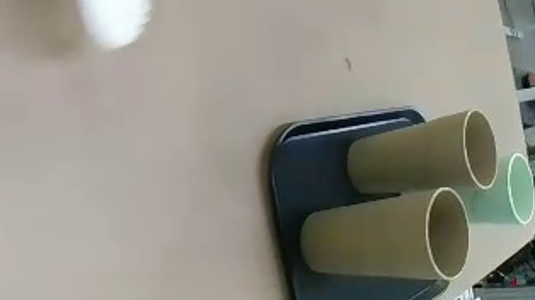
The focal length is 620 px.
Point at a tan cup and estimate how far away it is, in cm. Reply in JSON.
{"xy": [408, 236], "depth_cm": 54.4}
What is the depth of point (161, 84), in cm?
51.9
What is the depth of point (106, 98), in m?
0.471
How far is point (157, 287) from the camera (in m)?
0.490
